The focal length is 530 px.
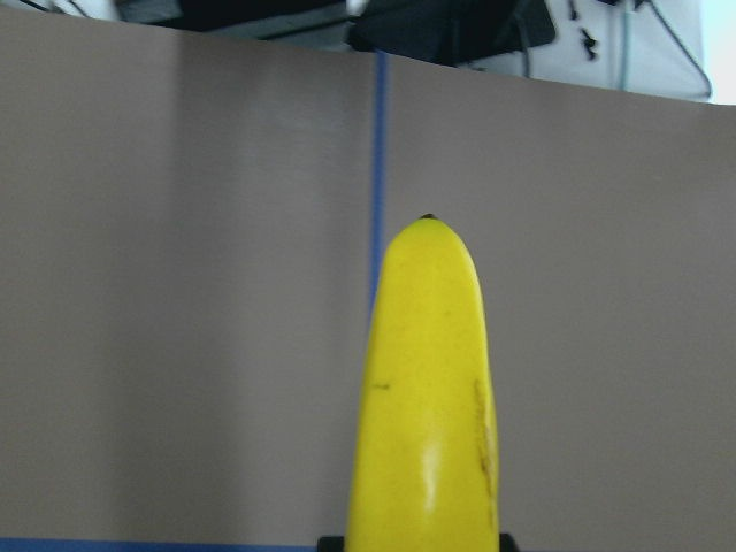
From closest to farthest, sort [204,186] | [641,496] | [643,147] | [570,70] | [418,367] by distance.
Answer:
1. [418,367]
2. [204,186]
3. [641,496]
4. [643,147]
5. [570,70]

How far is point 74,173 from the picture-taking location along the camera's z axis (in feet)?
1.332

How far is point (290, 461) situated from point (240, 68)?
12.48 inches

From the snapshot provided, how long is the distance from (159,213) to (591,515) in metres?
0.428

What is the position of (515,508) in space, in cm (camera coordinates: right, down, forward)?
(12.0, 19.1, 43.1)

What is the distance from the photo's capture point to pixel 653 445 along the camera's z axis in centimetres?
45.5

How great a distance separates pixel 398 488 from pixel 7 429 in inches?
14.75

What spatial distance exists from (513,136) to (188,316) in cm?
31.3

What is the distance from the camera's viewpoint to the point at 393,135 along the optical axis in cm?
44.9

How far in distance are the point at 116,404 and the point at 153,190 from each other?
0.164 m

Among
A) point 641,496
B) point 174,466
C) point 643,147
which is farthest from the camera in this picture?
point 643,147

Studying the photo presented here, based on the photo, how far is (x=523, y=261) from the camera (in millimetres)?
456

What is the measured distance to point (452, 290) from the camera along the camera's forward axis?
158 millimetres

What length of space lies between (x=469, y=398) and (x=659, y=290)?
411 mm

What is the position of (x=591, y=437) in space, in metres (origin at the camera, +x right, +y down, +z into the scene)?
(0.189, 0.138, 0.448)

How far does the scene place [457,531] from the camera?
11.7cm

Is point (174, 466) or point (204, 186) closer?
point (174, 466)

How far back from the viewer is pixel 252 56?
43.7 cm

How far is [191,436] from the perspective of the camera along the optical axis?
398 mm

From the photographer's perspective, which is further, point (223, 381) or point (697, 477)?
point (697, 477)

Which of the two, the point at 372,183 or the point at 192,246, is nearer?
the point at 192,246

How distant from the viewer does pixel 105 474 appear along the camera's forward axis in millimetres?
386

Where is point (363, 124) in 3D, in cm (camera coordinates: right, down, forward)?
(-0.4, -12.6, 44.6)
